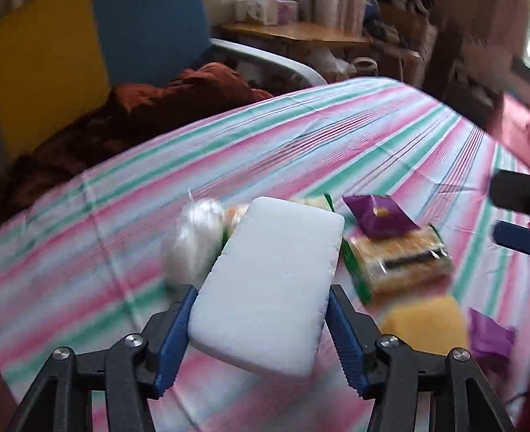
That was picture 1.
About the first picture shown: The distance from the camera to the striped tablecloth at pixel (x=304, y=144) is 32.3 cm.
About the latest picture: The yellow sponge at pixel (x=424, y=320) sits 13.9 cm from the camera.
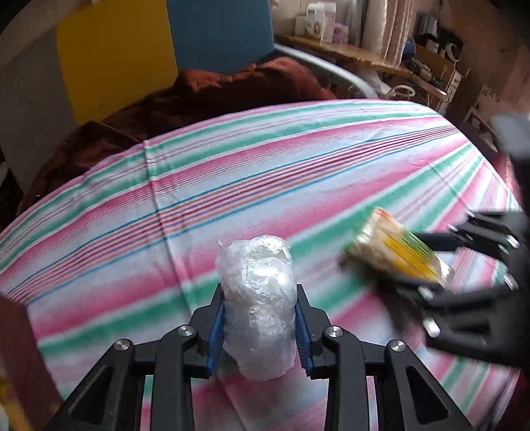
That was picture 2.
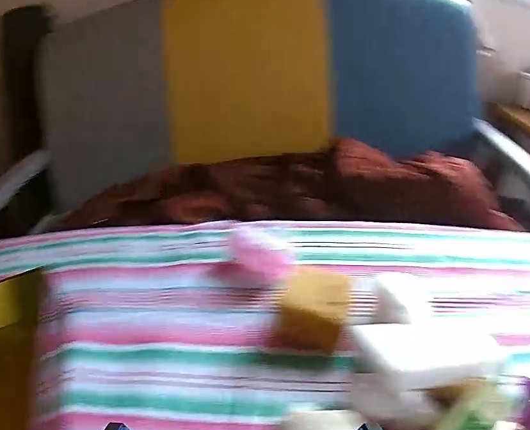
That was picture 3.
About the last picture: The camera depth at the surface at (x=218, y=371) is 27.0 cm.
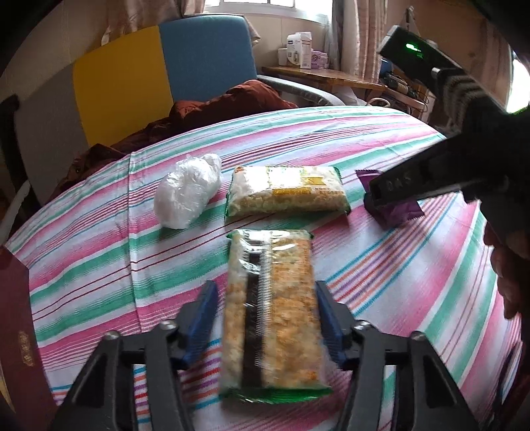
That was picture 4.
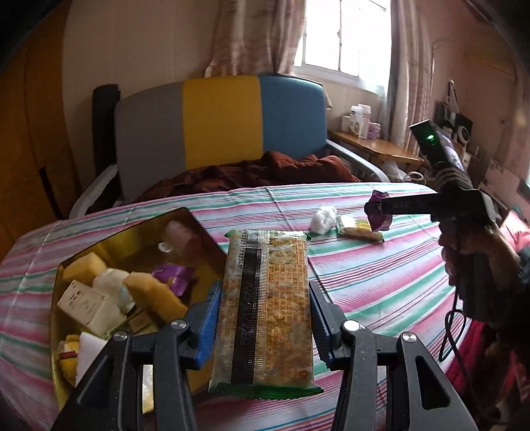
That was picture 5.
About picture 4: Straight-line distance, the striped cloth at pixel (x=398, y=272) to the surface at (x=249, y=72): 89.6 cm.
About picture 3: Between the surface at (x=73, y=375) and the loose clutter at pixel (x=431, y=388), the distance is 26.8 cm.
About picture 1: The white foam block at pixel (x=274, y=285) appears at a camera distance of 10.9 cm.
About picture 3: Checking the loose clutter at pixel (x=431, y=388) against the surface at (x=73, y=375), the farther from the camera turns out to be the surface at (x=73, y=375).
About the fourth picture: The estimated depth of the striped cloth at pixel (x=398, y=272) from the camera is 12.6 cm.
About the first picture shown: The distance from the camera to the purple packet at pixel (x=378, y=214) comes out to 20.8 cm.
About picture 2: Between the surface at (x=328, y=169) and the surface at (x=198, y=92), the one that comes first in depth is the surface at (x=328, y=169).
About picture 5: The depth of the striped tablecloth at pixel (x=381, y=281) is 28.0 cm.
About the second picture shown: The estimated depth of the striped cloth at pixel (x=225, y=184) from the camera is 19.3 cm.
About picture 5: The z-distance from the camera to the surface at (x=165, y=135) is 79.6 cm.
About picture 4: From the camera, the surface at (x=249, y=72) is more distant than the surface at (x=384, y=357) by 60.6 cm.
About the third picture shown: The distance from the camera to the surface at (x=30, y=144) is 104.1 cm.
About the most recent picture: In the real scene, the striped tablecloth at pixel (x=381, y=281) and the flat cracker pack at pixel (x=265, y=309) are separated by 26.6 cm, point to point.
